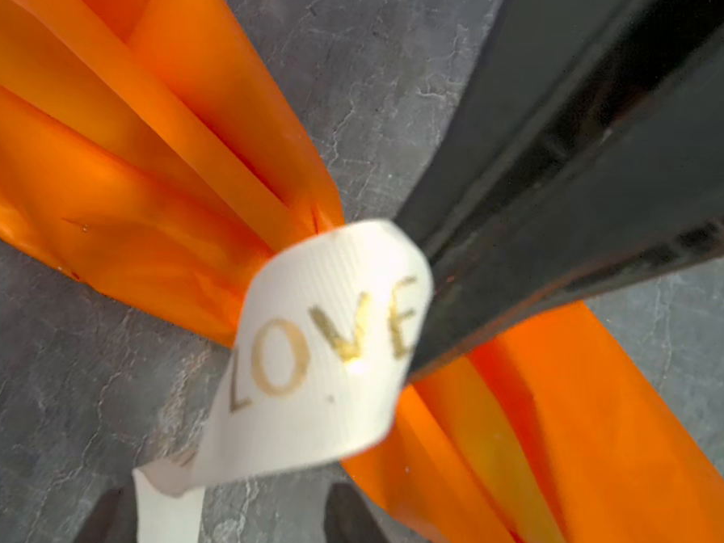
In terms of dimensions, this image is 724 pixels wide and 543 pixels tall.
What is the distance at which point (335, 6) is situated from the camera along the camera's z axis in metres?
0.301

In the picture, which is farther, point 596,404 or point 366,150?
point 366,150

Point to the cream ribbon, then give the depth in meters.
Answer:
(322, 353), 0.073 meters

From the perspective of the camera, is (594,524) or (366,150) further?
(366,150)

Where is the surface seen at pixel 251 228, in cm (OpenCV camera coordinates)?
(-3.5, -1.3, 17.1)

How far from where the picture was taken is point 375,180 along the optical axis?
0.277m

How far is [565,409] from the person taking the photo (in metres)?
0.210

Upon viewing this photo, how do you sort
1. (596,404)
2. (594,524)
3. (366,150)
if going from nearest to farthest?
(594,524), (596,404), (366,150)

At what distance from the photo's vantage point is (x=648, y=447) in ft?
0.709

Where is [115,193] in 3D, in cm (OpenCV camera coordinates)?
(-8.0, -2.3, 16.4)

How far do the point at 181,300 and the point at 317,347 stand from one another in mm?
141

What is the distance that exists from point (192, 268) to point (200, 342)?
5.6cm

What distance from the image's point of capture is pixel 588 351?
0.236m

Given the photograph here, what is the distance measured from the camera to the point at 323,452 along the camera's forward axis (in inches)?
2.81

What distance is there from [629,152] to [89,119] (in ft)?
0.481

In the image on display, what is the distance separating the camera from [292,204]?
195 mm

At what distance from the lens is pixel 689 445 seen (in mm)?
234

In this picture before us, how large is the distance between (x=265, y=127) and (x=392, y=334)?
5.32 inches
